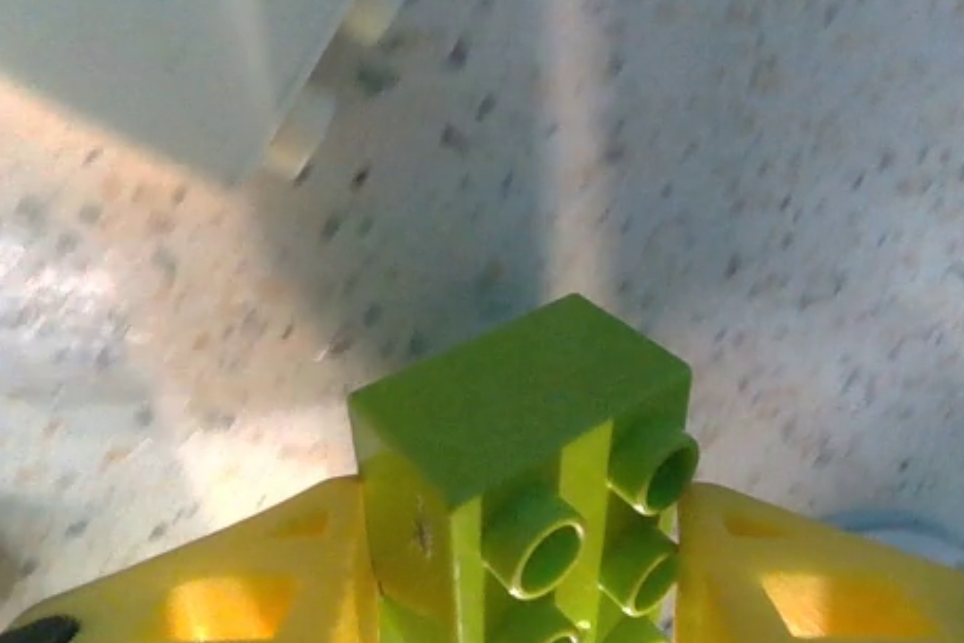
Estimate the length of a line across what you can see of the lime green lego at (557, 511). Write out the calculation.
Real size ≈ 3.1 cm
Edge pixels: (368, 532), (677, 499)
Size in the image = √((677 - 368)² + (532 - 499)²) = 311 px
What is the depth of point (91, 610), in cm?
6.5
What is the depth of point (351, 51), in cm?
9.3
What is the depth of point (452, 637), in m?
0.079
